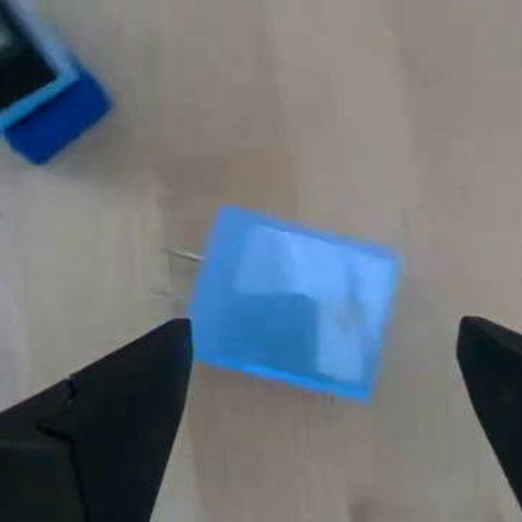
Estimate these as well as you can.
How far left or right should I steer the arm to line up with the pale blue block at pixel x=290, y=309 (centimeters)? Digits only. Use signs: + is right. -1.0
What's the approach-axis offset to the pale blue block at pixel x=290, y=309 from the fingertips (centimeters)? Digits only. 2.3
